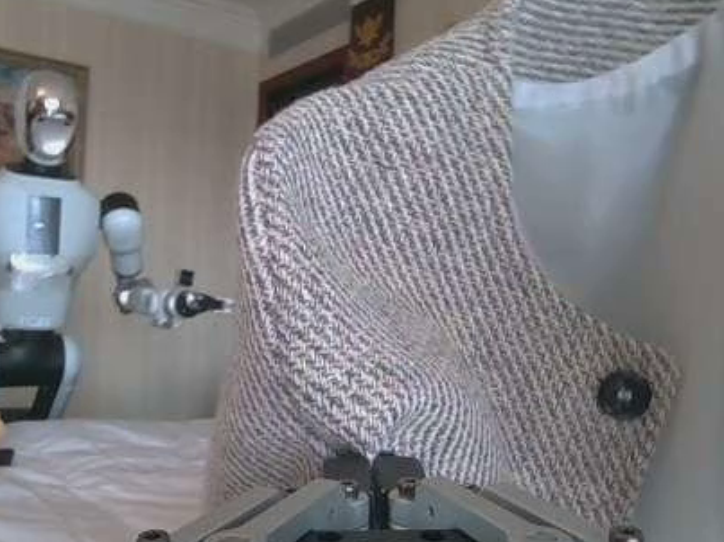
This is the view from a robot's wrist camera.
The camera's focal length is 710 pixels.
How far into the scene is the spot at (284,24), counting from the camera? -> 3.89 m.
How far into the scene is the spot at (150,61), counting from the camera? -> 3.71 m.
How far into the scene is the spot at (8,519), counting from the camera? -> 0.88 m.
